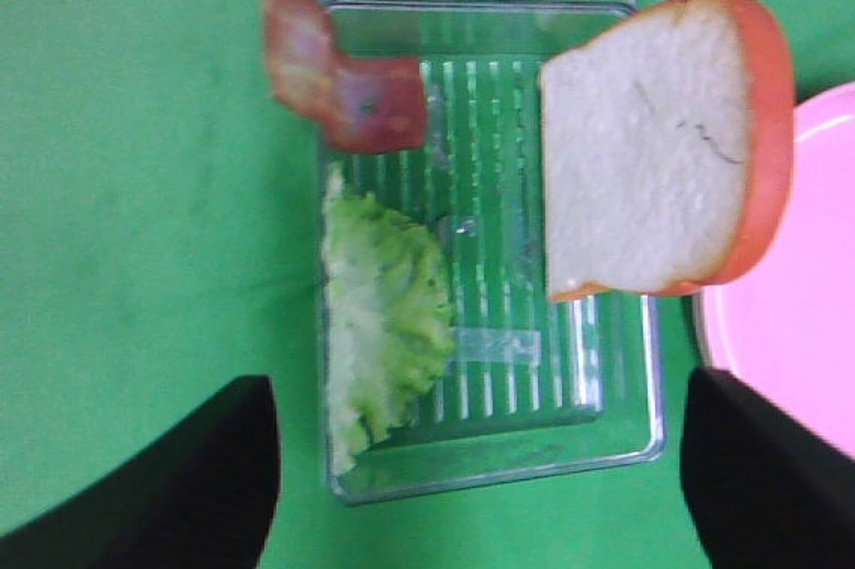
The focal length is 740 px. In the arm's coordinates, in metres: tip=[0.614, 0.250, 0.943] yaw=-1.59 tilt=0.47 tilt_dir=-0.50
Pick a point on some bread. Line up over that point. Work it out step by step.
Bread: at (669, 113)
Where the gripper would land: (361, 325)
Offset right in the image ~ 0.096 m
Offset up in the image ~ 0.080 m
Image right, in the arm's axes = (cos(yaw), sin(yaw)) = (cos(-1.59), sin(-1.59)) = (-0.019, -1.000)
Image up, in the arm's axes = (-sin(yaw), cos(yaw)) = (1.000, -0.019)
Move = offset right * image right + offset up * image up = 0.096 * (-0.019, -1.000) + 0.080 * (1.000, -0.019) = (0.078, -0.098) m
Target = tip + move = (0.614, 0.250) + (0.078, -0.098) = (0.692, 0.152) m
Length of the move = sqrt(0.078**2 + (-0.098)**2) = 0.125 m
Lined up before the move (within 0.02 m)? 0.125 >= 0.02, so no
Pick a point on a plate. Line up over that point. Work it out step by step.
Plate: at (843, 326)
Where the gripper would land: (361, 325)
Offset right in the image ~ 0.238 m
Offset up in the image ~ -0.001 m
Image right, in the arm's axes = (cos(yaw), sin(yaw)) = (cos(-1.59), sin(-1.59)) = (-0.019, -1.000)
Image up, in the arm's axes = (-sin(yaw), cos(yaw)) = (1.000, -0.019)
Move = offset right * image right + offset up * image up = 0.238 * (-0.019, -1.000) + (-0.001) * (1.000, -0.019) = (-0.006, -0.238) m
Target = tip + move = (0.614, 0.250) + (-0.006, -0.238) = (0.608, 0.012) m
Length of the move = sqrt((-0.006)**2 + (-0.238)**2) = 0.238 m
Lined up before the move (within 0.02 m)? 0.238 >= 0.02, so no
